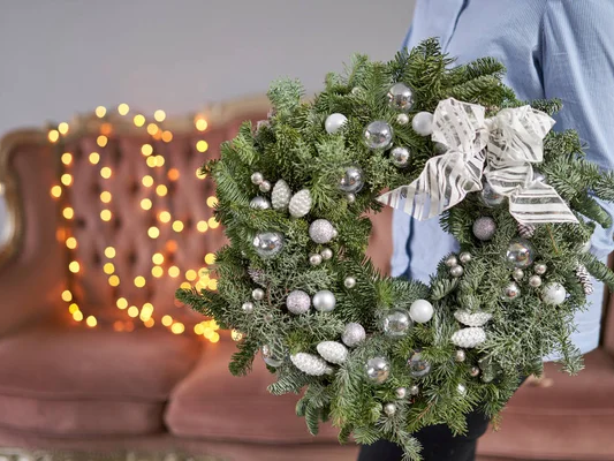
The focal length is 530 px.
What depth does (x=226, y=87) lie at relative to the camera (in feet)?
7.09

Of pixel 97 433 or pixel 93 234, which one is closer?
pixel 97 433

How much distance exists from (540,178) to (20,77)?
2.28 meters

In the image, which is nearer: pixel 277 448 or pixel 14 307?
pixel 277 448

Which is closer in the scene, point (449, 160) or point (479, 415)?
point (449, 160)

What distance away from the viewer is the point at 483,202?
66 centimetres

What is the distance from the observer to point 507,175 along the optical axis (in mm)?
612

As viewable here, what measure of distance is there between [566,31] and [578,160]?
0.18 metres

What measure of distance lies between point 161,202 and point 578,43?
5.38ft

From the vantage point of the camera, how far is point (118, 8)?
2155 millimetres

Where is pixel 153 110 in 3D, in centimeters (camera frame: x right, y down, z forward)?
(-64, -50, 219)

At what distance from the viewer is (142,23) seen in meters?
2.15

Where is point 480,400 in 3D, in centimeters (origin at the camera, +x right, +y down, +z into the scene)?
(23, 23, 70)

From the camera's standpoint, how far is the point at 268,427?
1.42 meters

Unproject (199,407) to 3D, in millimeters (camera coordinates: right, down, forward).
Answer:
(-292, 482, 1431)

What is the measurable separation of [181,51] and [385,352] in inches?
73.1

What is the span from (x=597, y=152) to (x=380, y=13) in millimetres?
1573

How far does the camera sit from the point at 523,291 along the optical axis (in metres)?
0.68

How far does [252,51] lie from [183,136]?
18.0 inches

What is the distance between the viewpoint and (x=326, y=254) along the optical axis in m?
0.65

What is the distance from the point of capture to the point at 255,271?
657 millimetres

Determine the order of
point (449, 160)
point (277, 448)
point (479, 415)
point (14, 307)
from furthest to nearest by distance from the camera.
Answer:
point (14, 307) → point (277, 448) → point (479, 415) → point (449, 160)

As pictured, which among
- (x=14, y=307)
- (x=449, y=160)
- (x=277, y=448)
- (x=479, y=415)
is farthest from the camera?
(x=14, y=307)
